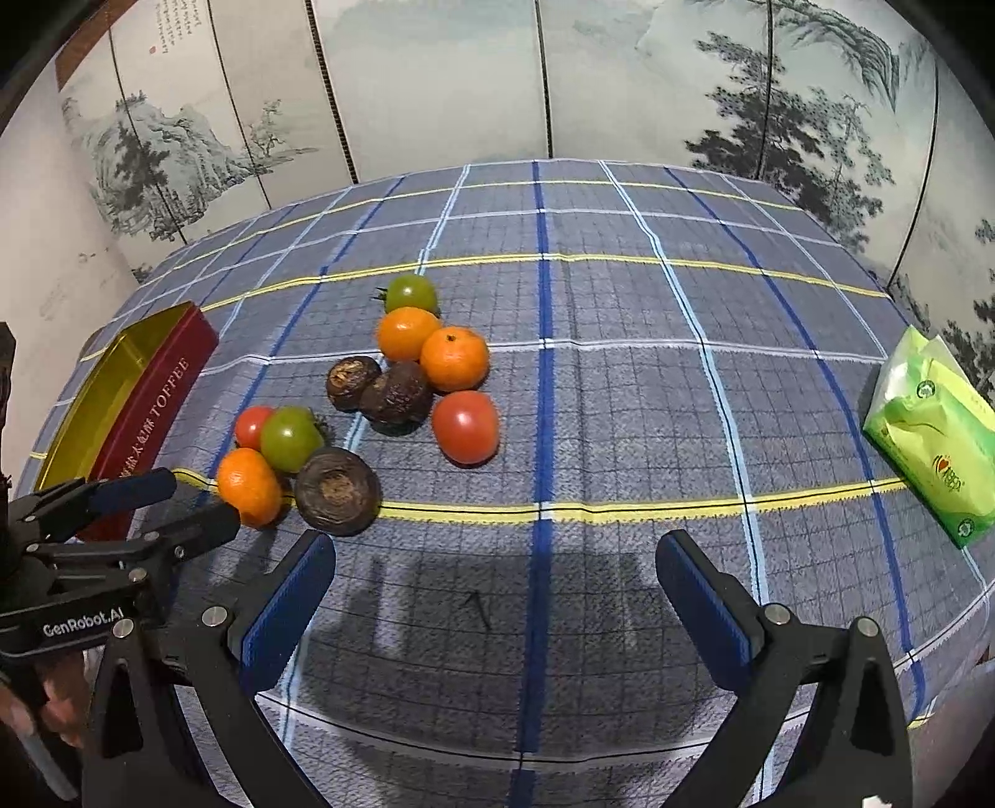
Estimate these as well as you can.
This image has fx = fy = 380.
### Is the red tomato at x=464, y=419 narrow enough for a 2 centimeters grip?
(A) Yes
(B) No
B

### Considering only horizontal position, should the dark brown wrinkled fruit at x=336, y=492 be moved right or left to be centred in the frame?
(A) right
(B) left
A

